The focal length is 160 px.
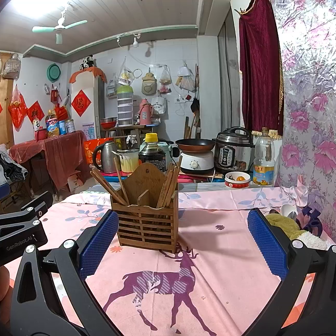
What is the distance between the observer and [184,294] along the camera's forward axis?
0.21 m

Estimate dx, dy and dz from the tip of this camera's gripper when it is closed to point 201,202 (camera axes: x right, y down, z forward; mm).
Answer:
(107, 90, 432)

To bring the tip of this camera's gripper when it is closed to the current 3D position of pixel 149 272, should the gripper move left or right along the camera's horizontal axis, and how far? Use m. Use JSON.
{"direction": "left", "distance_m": 0.056}

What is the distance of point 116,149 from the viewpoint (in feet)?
3.58

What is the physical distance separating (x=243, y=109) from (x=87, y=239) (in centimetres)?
116.2

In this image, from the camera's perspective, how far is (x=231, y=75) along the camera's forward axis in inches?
75.92

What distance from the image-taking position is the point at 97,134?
233.6cm

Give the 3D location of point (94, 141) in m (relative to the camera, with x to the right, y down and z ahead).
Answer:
(-1.026, -0.358, 2.014)

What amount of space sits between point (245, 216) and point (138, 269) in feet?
1.16

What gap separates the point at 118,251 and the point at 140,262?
0.07 meters

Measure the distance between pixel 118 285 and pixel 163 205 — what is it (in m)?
0.19

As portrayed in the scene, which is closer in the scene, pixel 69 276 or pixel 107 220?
pixel 69 276

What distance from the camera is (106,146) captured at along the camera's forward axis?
1075 millimetres

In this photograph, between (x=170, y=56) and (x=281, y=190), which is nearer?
(x=281, y=190)

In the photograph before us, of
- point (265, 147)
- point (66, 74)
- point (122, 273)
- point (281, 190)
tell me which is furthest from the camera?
point (66, 74)

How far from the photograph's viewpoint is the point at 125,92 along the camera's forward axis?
201.2 cm

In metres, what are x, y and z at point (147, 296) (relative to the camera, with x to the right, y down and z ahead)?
(-0.043, 0.221, 0.208)

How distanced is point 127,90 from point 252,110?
1.74 m

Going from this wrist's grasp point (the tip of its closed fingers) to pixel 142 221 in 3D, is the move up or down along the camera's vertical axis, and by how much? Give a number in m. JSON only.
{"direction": "down", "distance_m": 0.081}

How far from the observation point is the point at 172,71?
85.10 inches

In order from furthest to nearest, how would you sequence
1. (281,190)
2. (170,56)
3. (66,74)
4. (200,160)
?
(66,74)
(170,56)
(200,160)
(281,190)

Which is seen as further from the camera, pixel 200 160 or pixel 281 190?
pixel 200 160

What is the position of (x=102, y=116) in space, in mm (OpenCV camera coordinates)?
(-1125, -859, 2438)

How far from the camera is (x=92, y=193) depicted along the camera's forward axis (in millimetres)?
669

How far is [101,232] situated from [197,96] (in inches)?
96.61

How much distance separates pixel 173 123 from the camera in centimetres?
244.1

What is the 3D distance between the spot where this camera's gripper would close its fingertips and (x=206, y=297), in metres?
0.20
